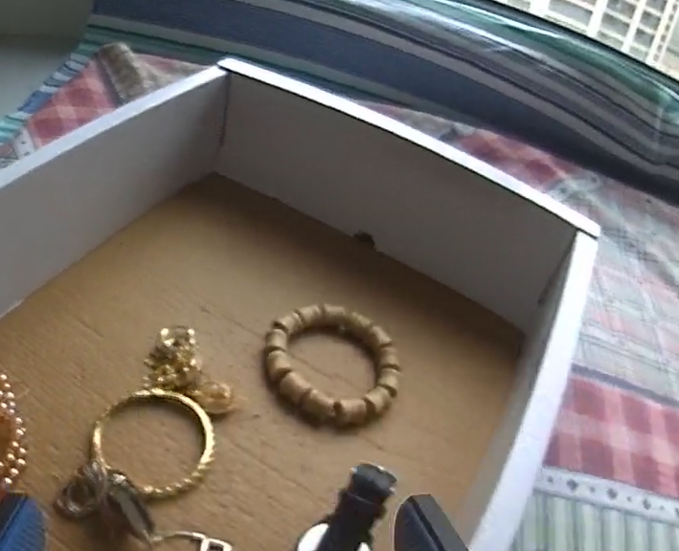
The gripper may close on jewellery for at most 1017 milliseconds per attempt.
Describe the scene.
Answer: An open white box with a brown bottom sits on patterned fabric near a window. Inside are pieces of jewellery, including a tan beaded bracelet, a gold bangle and a small bunch of gold-coloured jewellery. Parts of a dark object and a blue object show along the bottom edge.
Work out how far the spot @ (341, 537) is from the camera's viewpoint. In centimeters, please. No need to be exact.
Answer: Around 22cm.
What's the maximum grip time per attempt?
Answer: The gripper may close for at most 1017 milliseconds per attempt.
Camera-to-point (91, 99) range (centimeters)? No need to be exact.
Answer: It's 53cm away.
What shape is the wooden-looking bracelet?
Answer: A round ring
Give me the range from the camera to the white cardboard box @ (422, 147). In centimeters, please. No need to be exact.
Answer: I'd estimate 40cm.
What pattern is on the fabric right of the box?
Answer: It has a patchwork of plaid checks, including red and pale grey-green areas.
